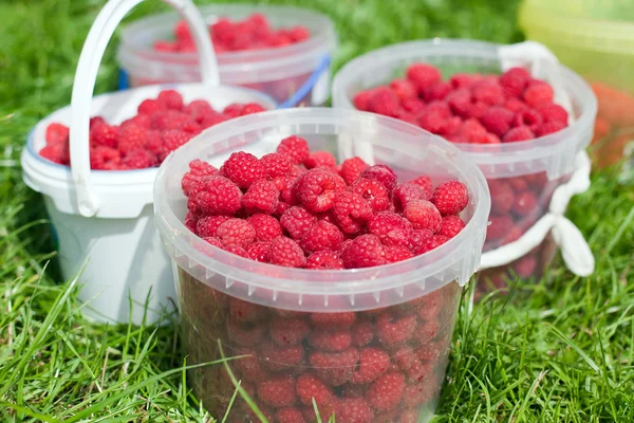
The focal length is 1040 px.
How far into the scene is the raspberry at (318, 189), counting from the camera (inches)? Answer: Roughly 20 inches.
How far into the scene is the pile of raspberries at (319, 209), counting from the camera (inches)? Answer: Roughly 20 inches.
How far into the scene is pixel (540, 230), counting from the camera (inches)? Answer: Roughly 24 inches.
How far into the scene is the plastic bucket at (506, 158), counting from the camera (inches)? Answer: Roughly 23 inches.
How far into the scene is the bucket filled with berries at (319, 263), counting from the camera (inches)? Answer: Roughly 19 inches.
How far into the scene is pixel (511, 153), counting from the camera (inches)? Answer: Roughly 23 inches.
